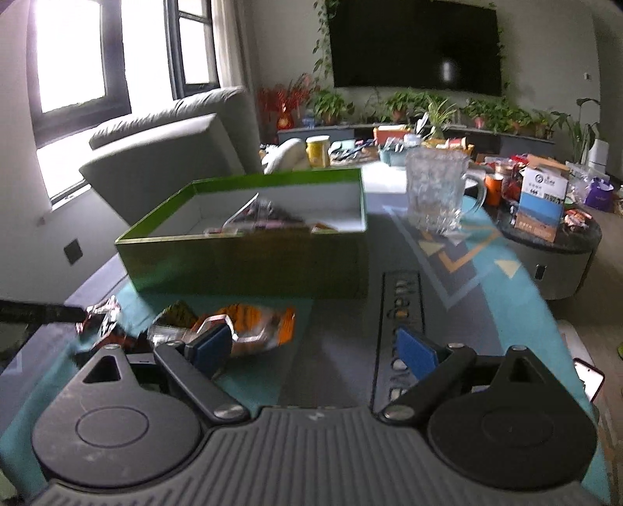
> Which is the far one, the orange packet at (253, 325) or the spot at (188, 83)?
the spot at (188, 83)
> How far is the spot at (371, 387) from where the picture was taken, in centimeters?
18.4 cm
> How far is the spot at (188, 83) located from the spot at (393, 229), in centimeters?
214.4 cm
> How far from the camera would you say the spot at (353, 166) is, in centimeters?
106.3 cm
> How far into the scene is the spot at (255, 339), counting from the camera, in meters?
0.189 m
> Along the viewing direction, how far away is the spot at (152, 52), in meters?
1.357 m
